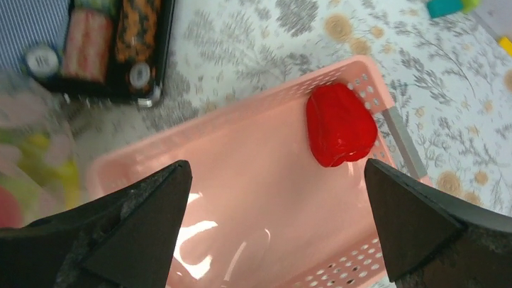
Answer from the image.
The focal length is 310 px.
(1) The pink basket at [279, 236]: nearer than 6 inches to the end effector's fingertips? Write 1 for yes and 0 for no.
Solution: 0
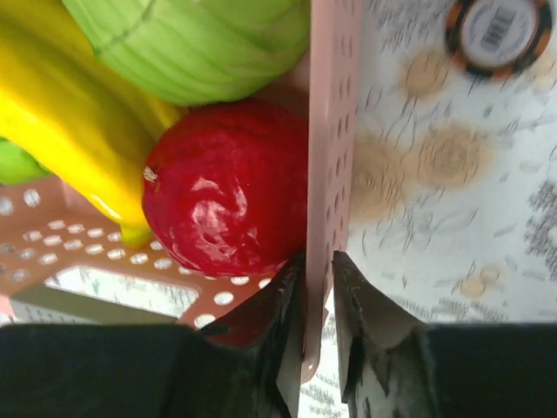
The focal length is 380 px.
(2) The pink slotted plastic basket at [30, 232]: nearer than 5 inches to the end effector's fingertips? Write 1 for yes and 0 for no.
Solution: 0
